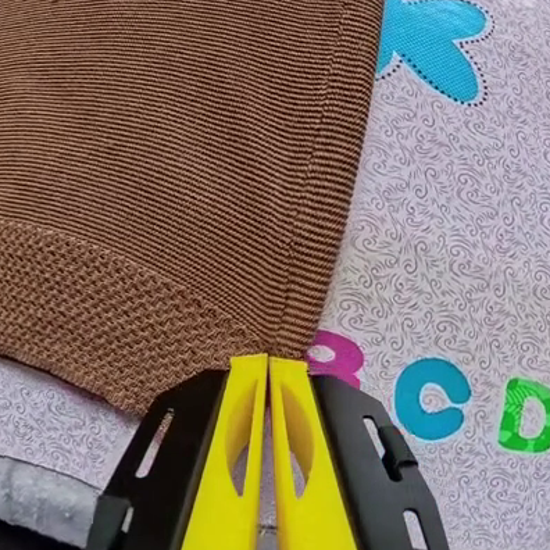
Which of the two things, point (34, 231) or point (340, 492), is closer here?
point (340, 492)

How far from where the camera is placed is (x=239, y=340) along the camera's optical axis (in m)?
0.168

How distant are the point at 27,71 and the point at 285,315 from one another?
0.210 metres

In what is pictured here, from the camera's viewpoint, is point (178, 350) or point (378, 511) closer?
point (378, 511)

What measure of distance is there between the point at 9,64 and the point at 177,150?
0.139 metres

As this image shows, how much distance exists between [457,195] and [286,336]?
11.0cm

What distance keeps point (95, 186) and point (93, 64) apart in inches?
2.93

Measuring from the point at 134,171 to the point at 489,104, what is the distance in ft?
0.619

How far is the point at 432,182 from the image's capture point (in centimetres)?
18.2

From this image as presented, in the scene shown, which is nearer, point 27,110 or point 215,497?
point 215,497

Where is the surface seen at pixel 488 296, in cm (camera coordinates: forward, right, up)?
(17.9, 10.7, -0.7)

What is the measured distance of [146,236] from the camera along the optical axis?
0.178 metres

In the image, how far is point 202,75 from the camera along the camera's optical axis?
187 millimetres

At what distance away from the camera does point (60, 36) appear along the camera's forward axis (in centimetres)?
19.3

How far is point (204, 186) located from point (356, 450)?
13.7 cm

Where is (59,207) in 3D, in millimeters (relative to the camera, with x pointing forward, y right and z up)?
(182, -109, 38)

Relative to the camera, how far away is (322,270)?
167 millimetres

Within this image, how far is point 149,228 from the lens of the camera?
0.178 m

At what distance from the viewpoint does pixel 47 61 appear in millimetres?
192

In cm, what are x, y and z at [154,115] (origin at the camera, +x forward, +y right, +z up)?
(18.5, -5.9, 8.1)

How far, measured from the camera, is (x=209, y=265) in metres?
0.175
